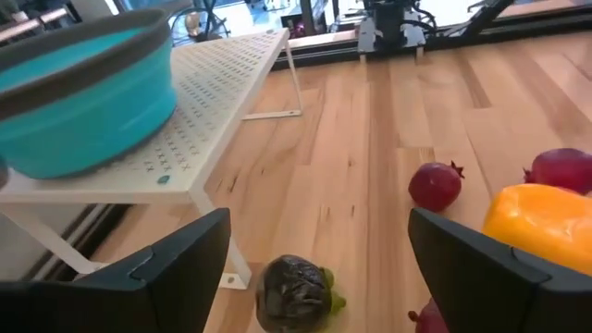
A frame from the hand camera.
**Question:** The near-black fruit at column 295, row 293 vs the point at column 480, row 25, which is nearer the lens?
**Answer:** The near-black fruit at column 295, row 293, by the look of it.

**Question:** If I'm looking through this camera, how far away is the point at column 489, row 62?
**Answer:** I'd estimate 50.2 cm.

**Question:** At what distance from the camera does the point at column 285, row 24 appear?
**Answer:** The point at column 285, row 24 sits about 237.0 cm away.

**Question:** How far is the point at column 429, row 255 from where the picture was taken?
**Answer:** Roughly 9.3 cm from the viewpoint.

**Question:** the point at column 184, row 38 further from lens than the point at column 500, row 263
Return a boolean.
**Answer:** True

